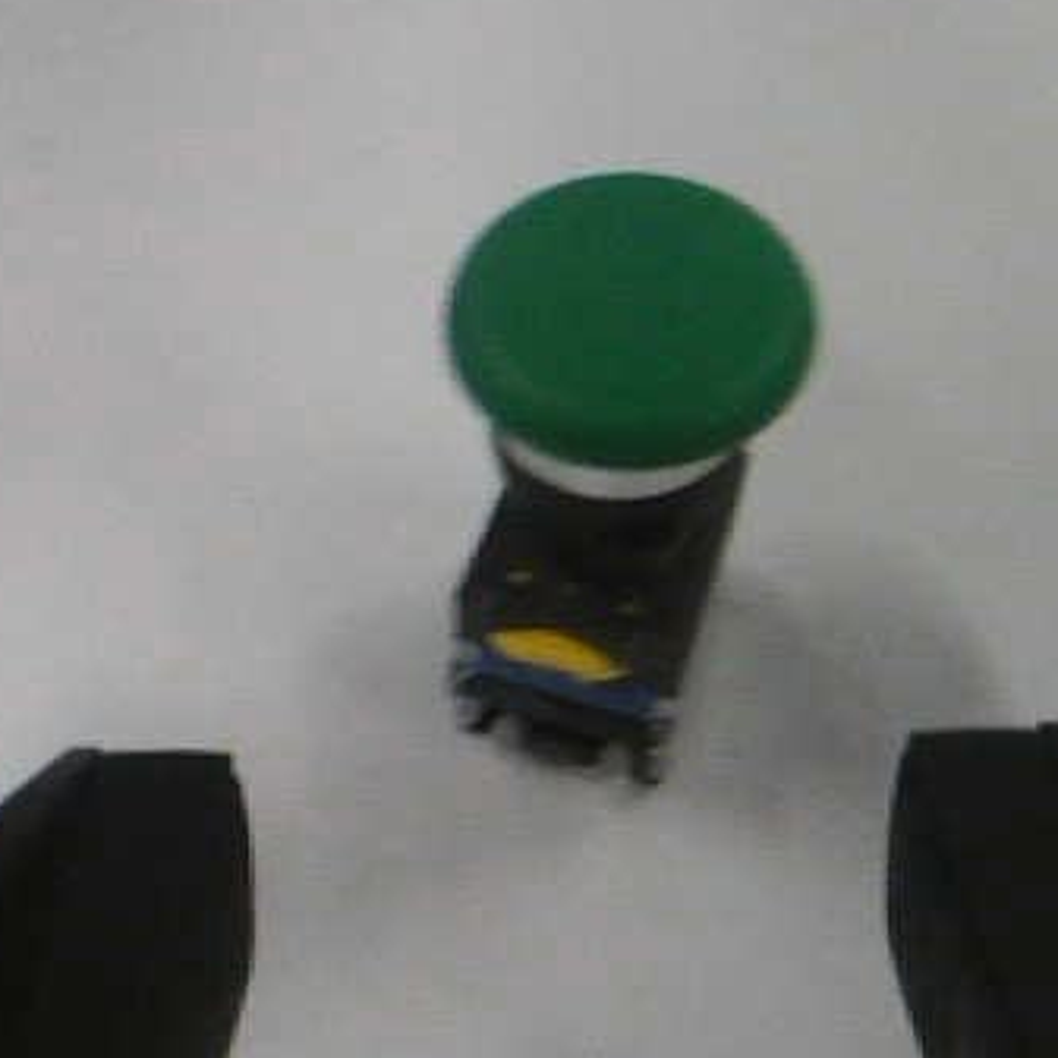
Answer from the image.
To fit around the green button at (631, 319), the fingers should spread 3.7 cm.
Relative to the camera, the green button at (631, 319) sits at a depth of 15.6 cm.
